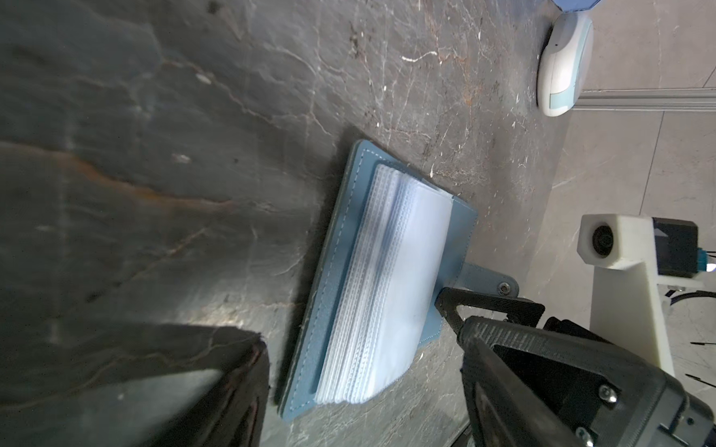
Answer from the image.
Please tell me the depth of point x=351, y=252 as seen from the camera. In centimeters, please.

11.1 cm

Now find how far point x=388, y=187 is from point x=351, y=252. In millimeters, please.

29 mm

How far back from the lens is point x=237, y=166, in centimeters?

7.7 cm

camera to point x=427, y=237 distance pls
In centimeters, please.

13.9 cm

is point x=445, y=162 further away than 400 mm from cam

no

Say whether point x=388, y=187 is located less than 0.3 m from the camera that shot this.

yes

